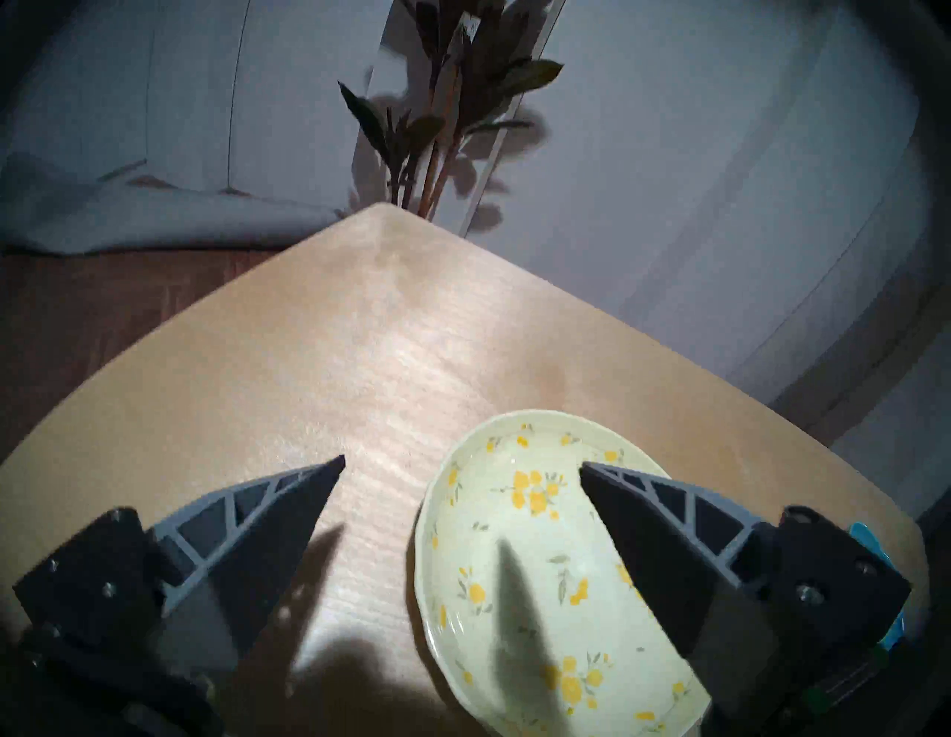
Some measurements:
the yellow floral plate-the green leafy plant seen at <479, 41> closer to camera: yellow floral plate
